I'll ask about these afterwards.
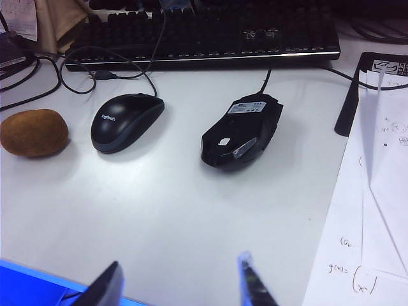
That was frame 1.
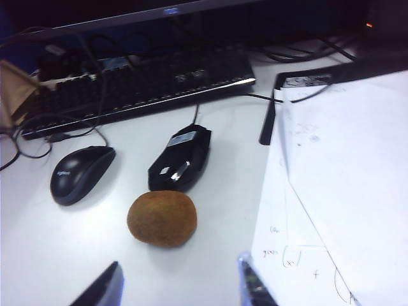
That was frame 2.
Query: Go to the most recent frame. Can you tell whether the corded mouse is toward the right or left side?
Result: Left
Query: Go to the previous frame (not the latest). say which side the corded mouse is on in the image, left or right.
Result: Left
